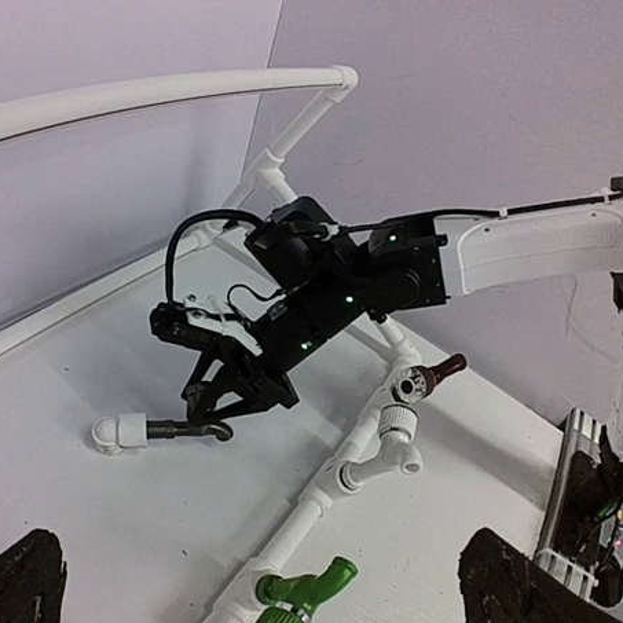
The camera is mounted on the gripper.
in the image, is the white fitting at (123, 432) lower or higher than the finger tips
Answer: Higher
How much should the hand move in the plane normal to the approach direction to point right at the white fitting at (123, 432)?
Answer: Left 14.6 centimeters / down 20.9 centimeters
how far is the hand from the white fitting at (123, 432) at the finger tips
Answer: About 39.2 centimeters
